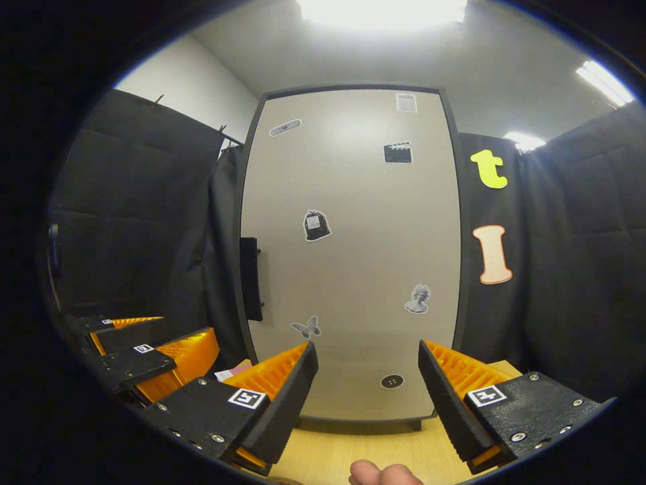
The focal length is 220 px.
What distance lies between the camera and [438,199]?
0.272m

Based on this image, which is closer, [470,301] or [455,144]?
[455,144]

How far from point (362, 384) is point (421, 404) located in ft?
0.476

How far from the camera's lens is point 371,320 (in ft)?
0.962

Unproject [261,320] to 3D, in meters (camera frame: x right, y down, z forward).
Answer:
(-0.105, 0.139, 0.318)

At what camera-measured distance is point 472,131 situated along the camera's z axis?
1.270m

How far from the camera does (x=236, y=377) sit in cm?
9.0

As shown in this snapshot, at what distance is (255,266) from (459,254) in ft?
0.996

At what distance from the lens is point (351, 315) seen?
30.0 centimetres

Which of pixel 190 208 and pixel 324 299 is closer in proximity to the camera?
pixel 324 299

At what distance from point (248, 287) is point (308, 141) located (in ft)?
0.920

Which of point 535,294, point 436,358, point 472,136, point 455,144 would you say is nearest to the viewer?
point 436,358

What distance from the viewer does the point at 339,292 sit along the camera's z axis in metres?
0.305

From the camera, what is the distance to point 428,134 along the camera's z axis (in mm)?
276

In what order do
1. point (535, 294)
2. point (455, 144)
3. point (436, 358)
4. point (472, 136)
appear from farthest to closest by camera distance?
point (472, 136)
point (535, 294)
point (455, 144)
point (436, 358)

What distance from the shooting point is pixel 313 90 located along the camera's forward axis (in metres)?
0.325

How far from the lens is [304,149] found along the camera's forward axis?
1.062ft

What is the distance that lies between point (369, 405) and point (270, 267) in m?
0.355

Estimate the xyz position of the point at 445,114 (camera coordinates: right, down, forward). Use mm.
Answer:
(196, -260, 263)

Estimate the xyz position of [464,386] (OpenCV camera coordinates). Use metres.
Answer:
(0.065, 0.082, 0.065)

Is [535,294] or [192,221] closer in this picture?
[535,294]

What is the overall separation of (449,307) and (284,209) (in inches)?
11.91

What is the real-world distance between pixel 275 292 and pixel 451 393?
0.965 ft
